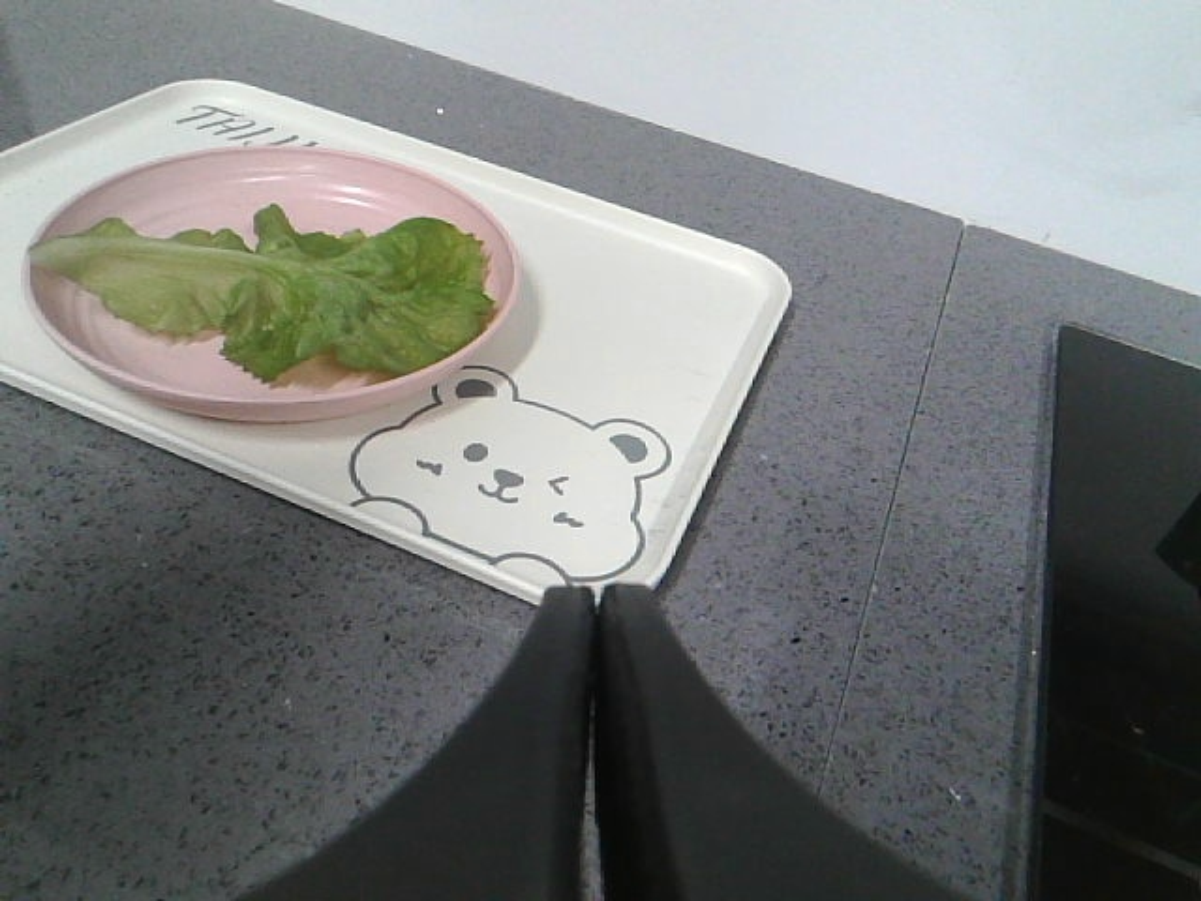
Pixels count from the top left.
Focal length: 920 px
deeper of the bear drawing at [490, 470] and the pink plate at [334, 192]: The pink plate.
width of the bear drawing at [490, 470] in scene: 106 millimetres.
